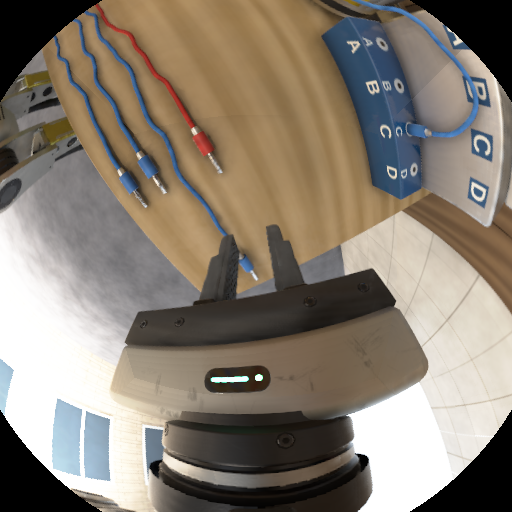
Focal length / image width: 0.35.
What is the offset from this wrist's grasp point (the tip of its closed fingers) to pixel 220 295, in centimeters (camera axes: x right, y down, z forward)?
(-1.5, 3.4, -6.1)

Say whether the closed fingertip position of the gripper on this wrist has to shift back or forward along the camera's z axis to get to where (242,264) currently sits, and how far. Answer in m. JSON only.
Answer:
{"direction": "forward", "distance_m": 0.131}

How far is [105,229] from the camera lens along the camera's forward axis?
948 millimetres

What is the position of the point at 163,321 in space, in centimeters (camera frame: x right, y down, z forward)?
(-3.9, 2.8, 6.6)

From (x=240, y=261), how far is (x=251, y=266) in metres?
0.02

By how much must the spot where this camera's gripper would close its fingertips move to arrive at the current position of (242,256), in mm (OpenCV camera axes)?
(-18, 14, 126)

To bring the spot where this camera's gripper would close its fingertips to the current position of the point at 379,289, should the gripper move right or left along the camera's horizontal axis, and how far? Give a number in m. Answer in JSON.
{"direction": "right", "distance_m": 0.047}

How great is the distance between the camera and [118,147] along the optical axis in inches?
6.14

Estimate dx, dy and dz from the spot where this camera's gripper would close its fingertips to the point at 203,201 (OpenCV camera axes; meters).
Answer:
(-0.066, -0.058, 0.071)

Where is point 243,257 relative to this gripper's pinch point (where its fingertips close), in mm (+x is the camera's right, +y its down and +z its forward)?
(-16, 16, 127)

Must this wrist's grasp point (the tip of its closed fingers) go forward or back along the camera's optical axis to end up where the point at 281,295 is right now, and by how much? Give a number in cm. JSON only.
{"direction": "back", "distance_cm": 8.8}

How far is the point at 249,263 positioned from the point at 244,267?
0.034 feet

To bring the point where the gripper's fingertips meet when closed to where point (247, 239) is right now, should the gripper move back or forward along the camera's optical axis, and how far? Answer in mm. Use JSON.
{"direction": "forward", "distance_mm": 123}

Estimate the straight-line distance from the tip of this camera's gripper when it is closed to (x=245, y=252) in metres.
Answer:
0.14

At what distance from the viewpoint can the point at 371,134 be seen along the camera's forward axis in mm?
175

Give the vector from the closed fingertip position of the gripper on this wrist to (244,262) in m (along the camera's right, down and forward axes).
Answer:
(-0.015, 0.024, 0.128)

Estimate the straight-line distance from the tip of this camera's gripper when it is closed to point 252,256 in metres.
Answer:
0.14

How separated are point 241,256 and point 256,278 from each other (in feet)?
0.18

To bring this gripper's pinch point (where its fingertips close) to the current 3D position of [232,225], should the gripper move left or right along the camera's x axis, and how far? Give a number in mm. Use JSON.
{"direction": "left", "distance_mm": 31}

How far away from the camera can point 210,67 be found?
12.3 cm
